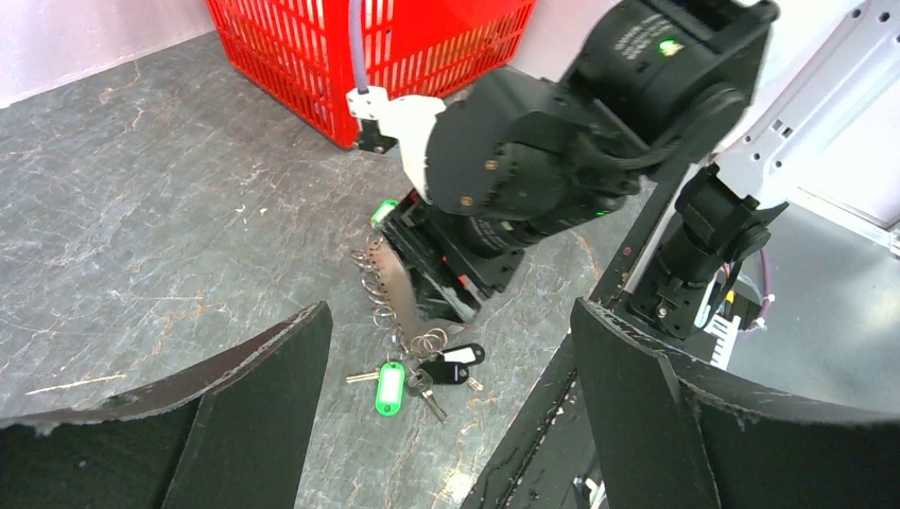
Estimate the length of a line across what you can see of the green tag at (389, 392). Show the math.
Physical size ~ 4.6 cm
Endpoints: (386, 414), (394, 362)
Size in the image = sqrt((394 - 386)**2 + (414 - 362)**2) = 53 px
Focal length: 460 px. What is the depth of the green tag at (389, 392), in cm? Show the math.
Depth = focal length * physical size / size in the image = 460 * 4.6 / 53 = 39.9 cm
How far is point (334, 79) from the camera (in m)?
0.500
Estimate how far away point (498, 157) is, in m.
0.203
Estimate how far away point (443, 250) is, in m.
0.323
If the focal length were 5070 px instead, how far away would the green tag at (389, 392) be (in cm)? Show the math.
Depth = focal length * physical size / size in the image = 5070 * 4.6 / 53 = 440.0 cm
